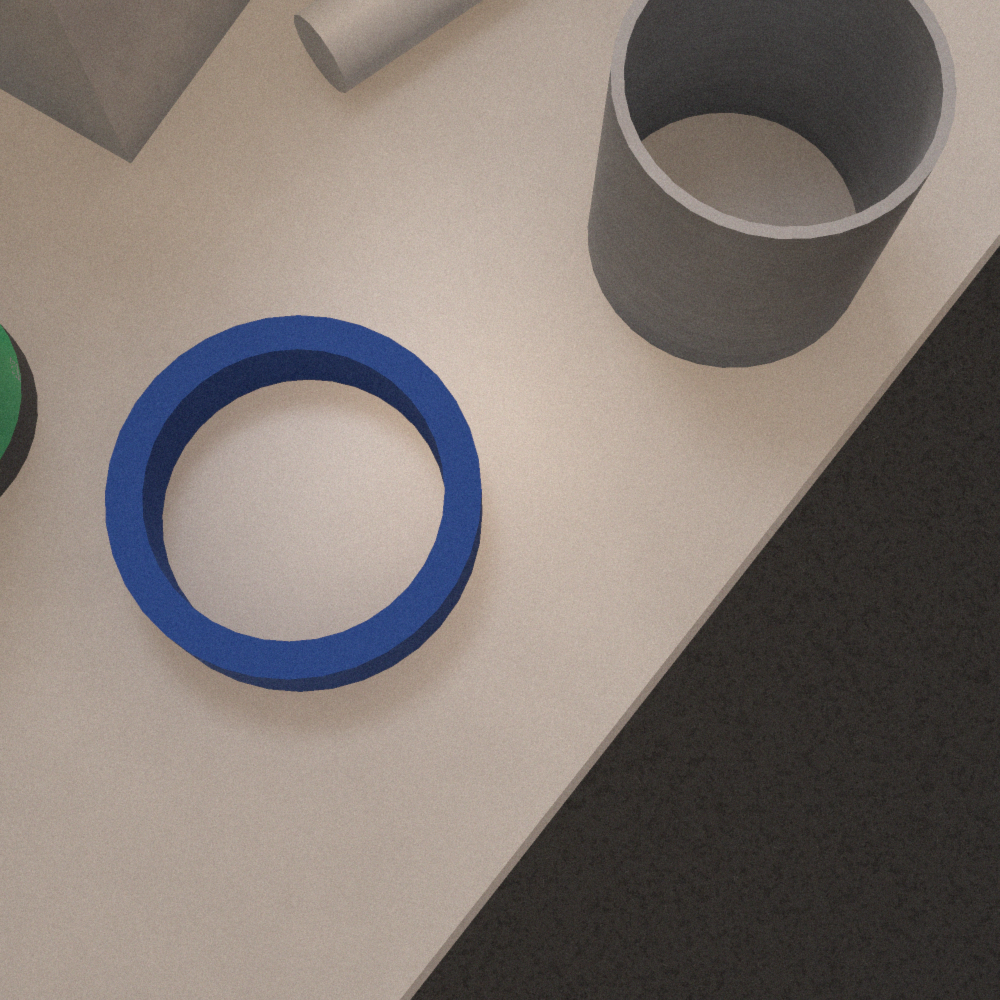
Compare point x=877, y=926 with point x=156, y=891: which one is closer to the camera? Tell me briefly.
Between point x=877, y=926 and point x=156, y=891, the one closer to the camera is point x=156, y=891.
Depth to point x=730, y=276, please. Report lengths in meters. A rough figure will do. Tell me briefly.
The estimated depth of point x=730, y=276 from the camera is 0.35 m.
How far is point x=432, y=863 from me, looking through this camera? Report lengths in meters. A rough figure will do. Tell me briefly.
Along the camera's viewing axis, point x=432, y=863 is 0.38 m out.
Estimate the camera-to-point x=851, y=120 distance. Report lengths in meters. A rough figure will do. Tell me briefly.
The range from the camera to point x=851, y=120 is 0.40 m.
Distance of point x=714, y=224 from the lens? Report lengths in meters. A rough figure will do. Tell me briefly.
The camera is separated from point x=714, y=224 by 0.33 m.
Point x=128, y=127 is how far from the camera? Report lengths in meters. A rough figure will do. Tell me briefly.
The estimated depth of point x=128, y=127 from the camera is 0.41 m.
